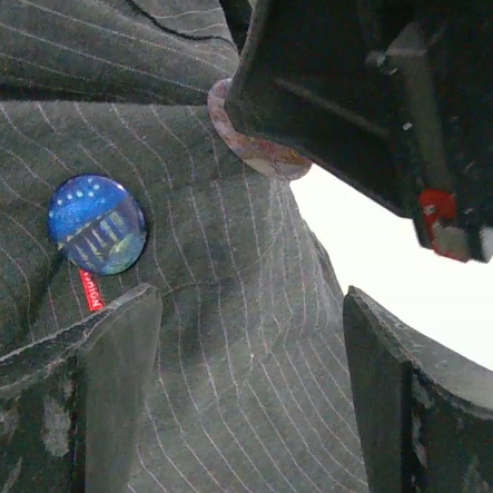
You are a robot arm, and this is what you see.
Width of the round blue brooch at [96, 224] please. 4.3 centimetres
